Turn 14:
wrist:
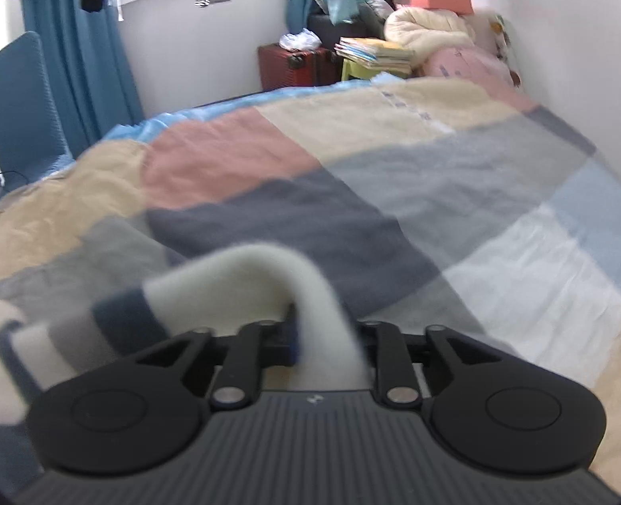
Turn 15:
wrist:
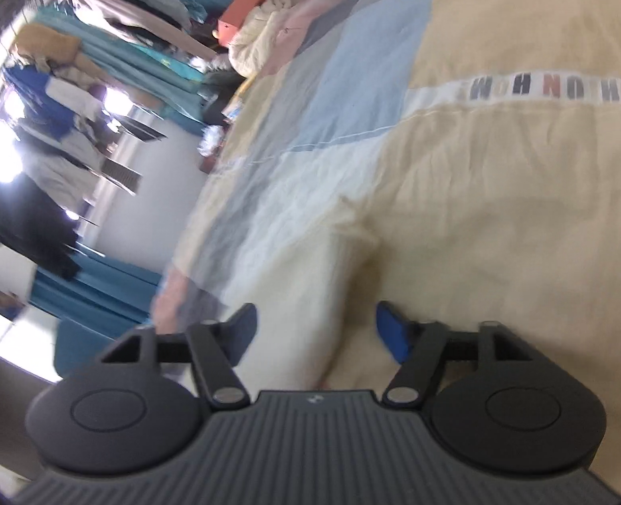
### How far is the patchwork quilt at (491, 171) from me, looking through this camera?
12cm

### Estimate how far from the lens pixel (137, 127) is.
111cm

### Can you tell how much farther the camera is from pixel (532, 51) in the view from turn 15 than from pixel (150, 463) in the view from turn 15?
7cm

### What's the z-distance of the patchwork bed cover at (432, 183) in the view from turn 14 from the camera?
26cm

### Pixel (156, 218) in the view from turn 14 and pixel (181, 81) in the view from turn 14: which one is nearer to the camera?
pixel (156, 218) in the view from turn 14

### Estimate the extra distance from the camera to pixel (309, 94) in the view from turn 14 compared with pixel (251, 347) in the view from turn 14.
34cm

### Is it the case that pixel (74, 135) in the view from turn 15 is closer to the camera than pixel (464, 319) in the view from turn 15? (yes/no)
no

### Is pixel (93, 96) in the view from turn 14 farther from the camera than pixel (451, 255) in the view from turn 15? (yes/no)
yes

